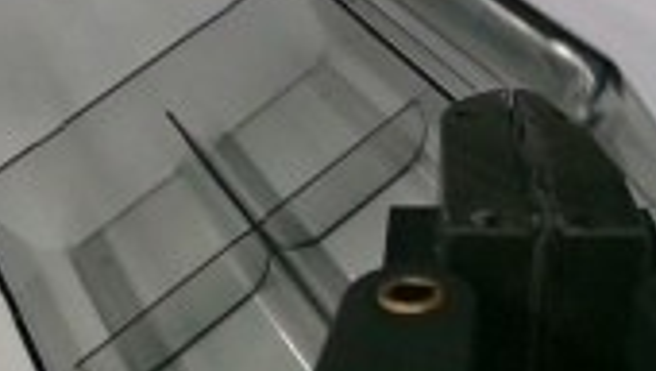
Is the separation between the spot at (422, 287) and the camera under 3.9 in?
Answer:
Yes
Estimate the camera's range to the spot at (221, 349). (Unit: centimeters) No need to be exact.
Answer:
Around 25 cm
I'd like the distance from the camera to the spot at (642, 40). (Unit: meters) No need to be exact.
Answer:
Around 0.26 m
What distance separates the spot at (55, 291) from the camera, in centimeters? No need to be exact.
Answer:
Around 28 cm
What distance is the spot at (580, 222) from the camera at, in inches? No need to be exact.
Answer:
Around 3 in
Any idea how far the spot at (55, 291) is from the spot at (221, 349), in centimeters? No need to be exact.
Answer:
Around 6 cm
